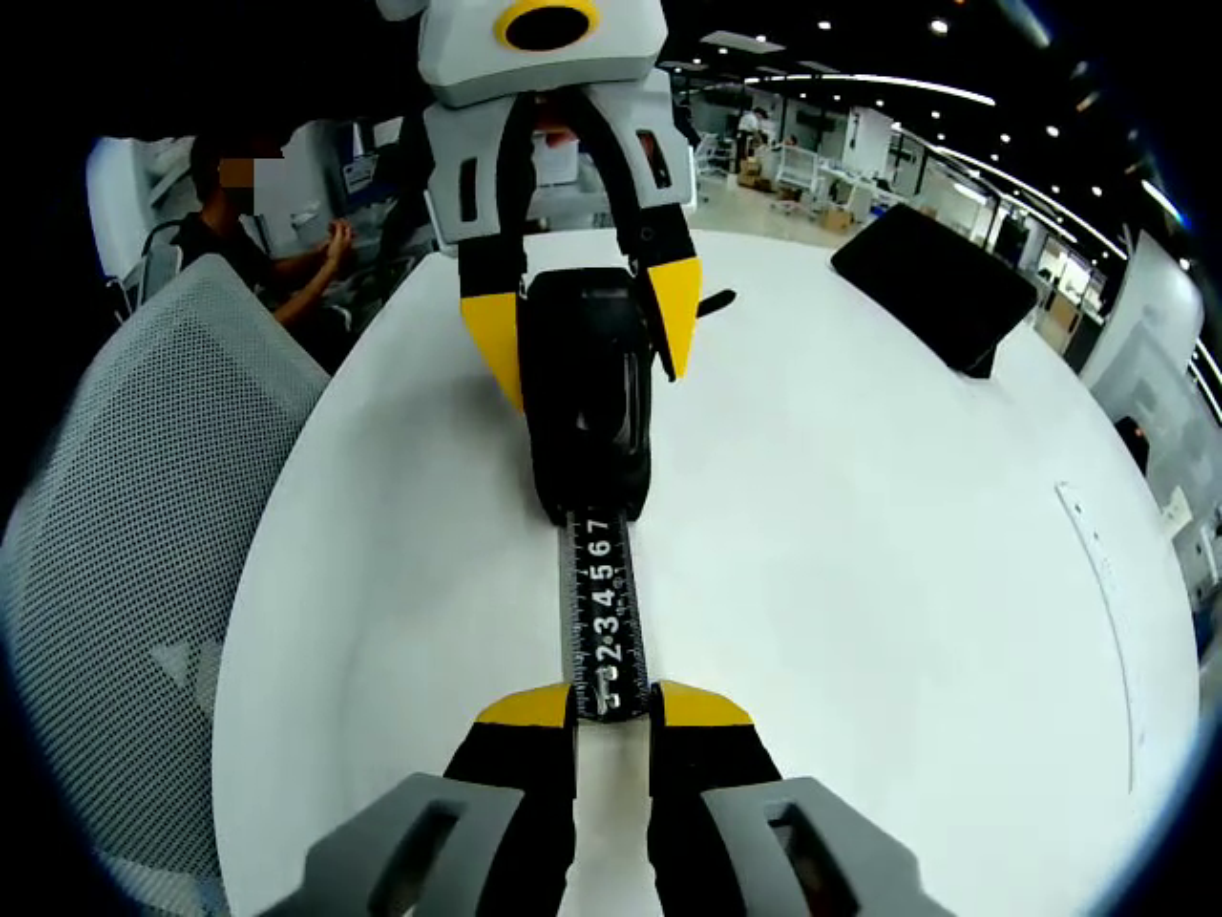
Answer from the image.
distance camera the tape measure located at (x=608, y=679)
11.9 centimetres or so.
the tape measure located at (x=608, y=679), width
Approximately 2.3 centimetres.
